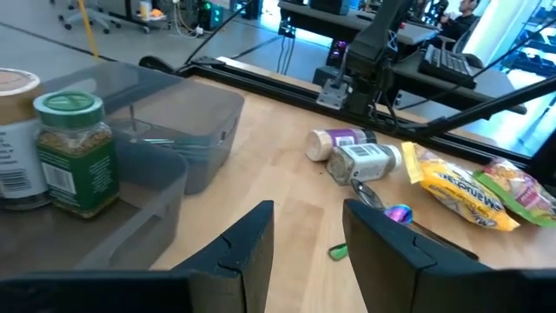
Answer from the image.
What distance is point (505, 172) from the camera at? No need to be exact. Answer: Roughly 42 centimeters.
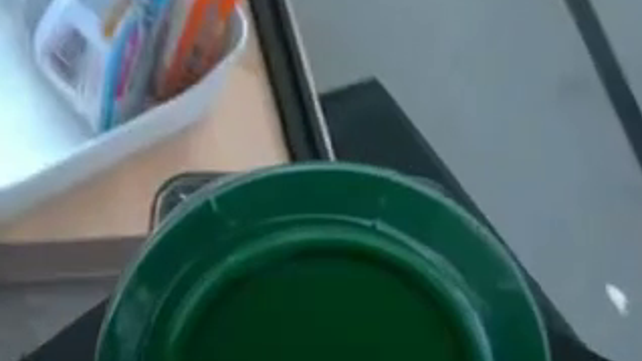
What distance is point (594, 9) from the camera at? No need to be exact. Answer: Roughly 177 centimeters.
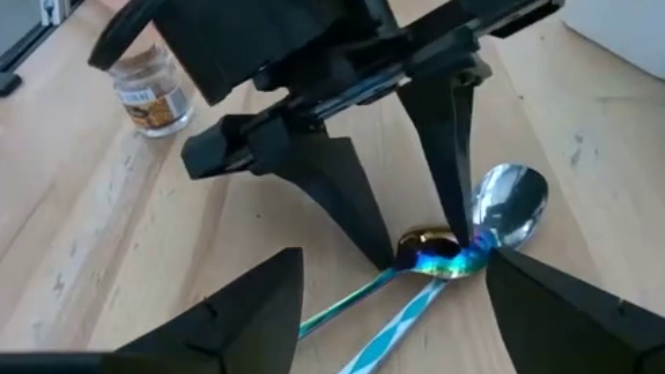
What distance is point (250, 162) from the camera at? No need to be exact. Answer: Roughly 21 centimeters.
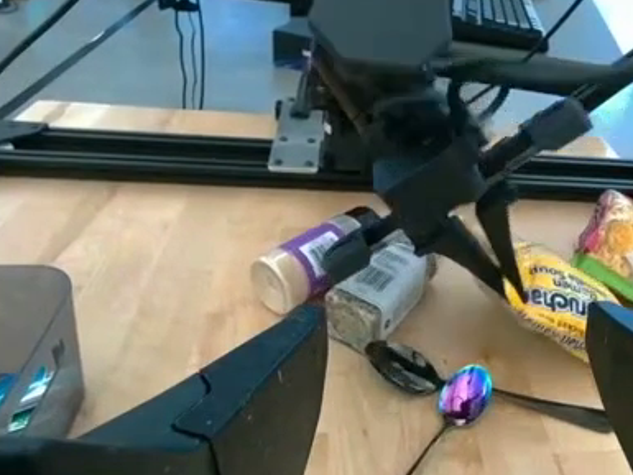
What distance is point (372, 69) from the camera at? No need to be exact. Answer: Roughly 24 centimeters.
